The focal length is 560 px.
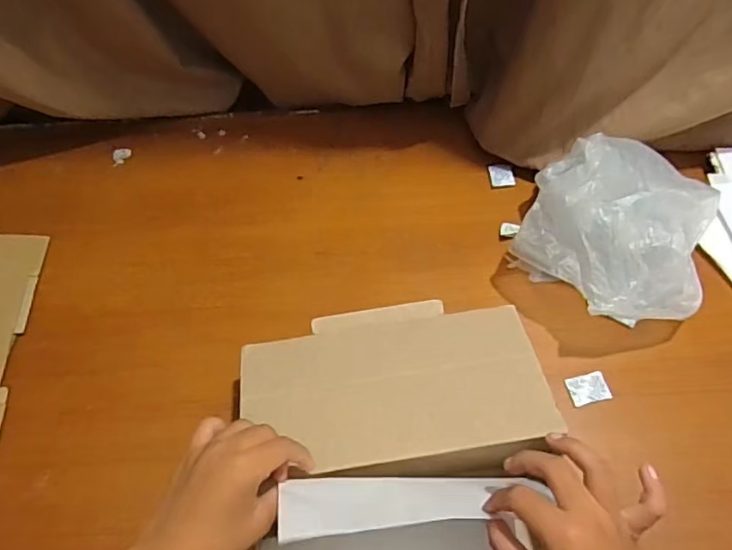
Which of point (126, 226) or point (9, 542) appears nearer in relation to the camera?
point (9, 542)

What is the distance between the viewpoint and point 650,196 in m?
0.534

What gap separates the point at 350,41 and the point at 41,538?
1.943 feet

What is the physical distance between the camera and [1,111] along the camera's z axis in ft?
2.549

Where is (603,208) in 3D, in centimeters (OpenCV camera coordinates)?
(22.6, -6.3, 53.9)

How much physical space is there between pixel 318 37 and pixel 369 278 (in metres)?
0.280

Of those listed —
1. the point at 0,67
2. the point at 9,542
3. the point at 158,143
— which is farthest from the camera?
the point at 158,143

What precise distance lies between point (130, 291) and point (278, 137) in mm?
282

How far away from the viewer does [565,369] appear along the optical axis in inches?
23.34

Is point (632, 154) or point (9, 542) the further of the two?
point (632, 154)

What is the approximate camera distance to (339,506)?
1.337ft

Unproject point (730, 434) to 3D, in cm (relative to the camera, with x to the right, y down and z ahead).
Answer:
(34.8, 15.2, 54.3)

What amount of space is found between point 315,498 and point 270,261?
0.314 meters

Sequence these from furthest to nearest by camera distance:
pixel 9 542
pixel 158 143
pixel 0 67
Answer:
pixel 158 143, pixel 0 67, pixel 9 542

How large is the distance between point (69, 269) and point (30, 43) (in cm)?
25.1

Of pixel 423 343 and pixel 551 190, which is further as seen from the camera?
pixel 551 190

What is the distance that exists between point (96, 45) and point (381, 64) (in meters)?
0.342

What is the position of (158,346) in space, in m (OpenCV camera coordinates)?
(-0.226, 0.078, 0.607)

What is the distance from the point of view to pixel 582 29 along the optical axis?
54.1 cm

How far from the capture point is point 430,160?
73.0cm

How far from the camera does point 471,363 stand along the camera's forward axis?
0.509 metres

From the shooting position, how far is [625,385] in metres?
0.576

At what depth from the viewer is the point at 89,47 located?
0.661 meters
